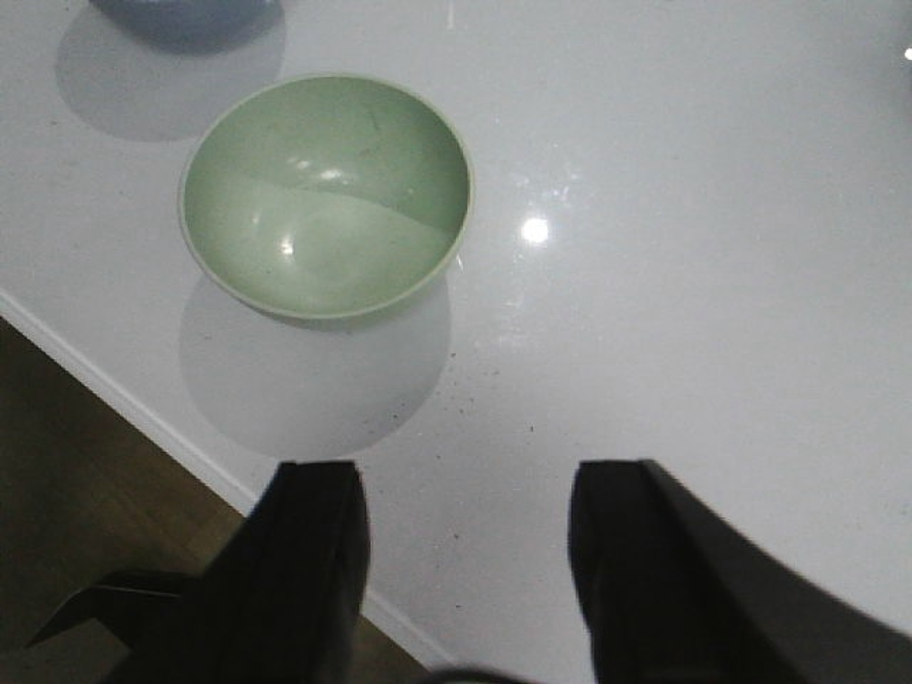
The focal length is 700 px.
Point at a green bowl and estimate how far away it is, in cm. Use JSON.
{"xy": [324, 191], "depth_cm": 37.2}
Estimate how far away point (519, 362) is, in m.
0.351
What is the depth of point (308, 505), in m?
0.099
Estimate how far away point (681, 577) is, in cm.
8.6
